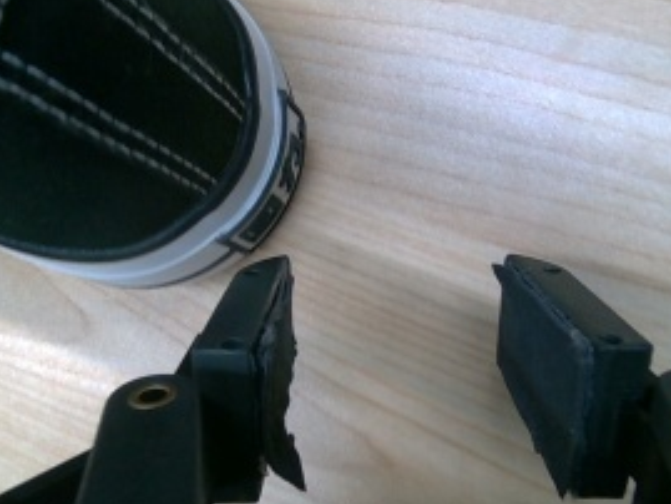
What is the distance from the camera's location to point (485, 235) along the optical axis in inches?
4.80

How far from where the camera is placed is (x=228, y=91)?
0.093m

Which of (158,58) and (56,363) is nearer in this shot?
(158,58)

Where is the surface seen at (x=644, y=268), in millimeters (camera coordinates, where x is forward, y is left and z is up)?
(115, -67, -4)

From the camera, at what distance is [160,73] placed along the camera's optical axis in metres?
0.077

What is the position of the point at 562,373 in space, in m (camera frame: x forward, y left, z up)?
(0.073, -0.031, -0.017)

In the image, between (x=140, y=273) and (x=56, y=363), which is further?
(x=56, y=363)

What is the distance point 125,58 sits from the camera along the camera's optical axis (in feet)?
0.235

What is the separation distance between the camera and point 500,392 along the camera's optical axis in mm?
117

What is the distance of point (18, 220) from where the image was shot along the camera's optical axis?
0.090 m

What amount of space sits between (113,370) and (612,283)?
11.8cm

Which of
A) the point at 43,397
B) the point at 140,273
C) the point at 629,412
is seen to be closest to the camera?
the point at 629,412

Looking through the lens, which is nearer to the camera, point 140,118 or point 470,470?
point 140,118

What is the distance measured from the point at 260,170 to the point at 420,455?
0.070 metres

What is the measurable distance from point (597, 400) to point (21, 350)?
133 mm

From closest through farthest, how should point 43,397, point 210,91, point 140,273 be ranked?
1. point 210,91
2. point 140,273
3. point 43,397

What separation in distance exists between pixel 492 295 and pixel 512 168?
0.030 metres

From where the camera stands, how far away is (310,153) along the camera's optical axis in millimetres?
132

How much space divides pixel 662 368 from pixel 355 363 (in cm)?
6.6

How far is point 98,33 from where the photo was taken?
67mm

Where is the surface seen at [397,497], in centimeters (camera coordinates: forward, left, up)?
(11.7, -1.4, -5.4)

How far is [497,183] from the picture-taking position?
0.404 ft

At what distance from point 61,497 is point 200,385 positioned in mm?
20
